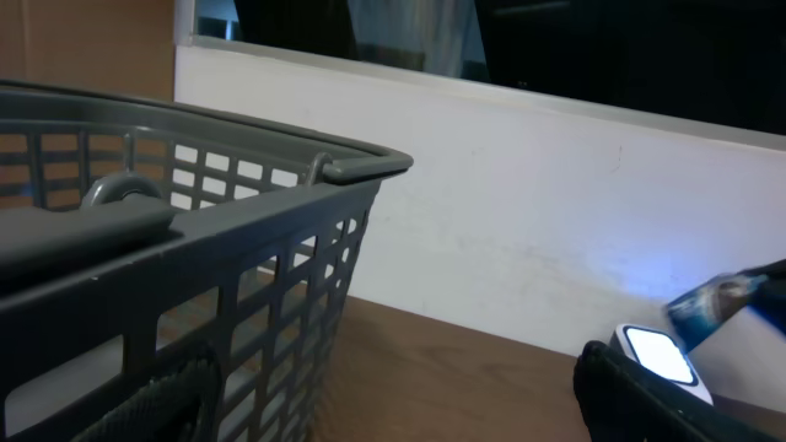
Operator: Could you work out how far sideways the hand needs to shift to line up with the basket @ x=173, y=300 in inches?
Robot: left: 1.9
Operator: Please report the distance between the lens and the basket. Report lengths in inches.
Robot: 3.5
